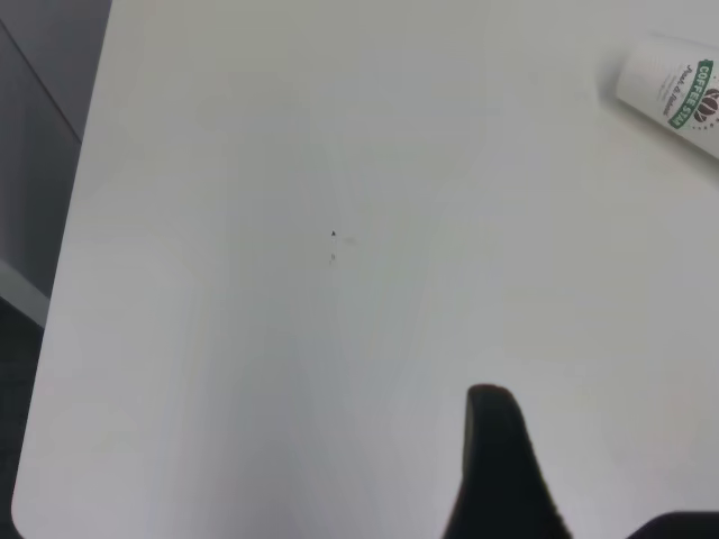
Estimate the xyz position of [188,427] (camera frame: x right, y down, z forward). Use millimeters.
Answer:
(-130, 109, 504)

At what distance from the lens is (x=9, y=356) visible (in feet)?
4.849

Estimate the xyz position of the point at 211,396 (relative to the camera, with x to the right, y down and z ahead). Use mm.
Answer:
(-115, 89, 512)

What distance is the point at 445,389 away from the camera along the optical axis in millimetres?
511

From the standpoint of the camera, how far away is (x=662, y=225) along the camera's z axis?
56.1 cm

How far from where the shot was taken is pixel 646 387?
0.509 m

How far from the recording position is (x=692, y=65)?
20.85 inches

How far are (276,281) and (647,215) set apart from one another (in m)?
0.306

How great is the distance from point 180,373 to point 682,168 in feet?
1.441

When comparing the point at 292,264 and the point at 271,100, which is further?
the point at 271,100

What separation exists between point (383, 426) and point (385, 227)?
163 mm

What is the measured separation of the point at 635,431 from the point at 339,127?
34.2cm

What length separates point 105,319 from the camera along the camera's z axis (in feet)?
1.763

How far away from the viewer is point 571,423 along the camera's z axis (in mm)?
500

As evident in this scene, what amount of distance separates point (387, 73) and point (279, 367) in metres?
0.288

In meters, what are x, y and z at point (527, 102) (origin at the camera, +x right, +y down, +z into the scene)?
(0.142, -0.155, 0.611)

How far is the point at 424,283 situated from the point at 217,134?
227mm

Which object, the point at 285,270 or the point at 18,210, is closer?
the point at 285,270

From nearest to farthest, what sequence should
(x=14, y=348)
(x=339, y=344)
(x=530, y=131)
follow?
(x=339, y=344) < (x=530, y=131) < (x=14, y=348)

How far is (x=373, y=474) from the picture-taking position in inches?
19.23

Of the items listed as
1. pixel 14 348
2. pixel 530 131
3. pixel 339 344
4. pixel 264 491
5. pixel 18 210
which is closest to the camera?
pixel 264 491

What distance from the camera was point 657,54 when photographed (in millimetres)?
551

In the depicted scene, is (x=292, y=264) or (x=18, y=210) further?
(x=18, y=210)
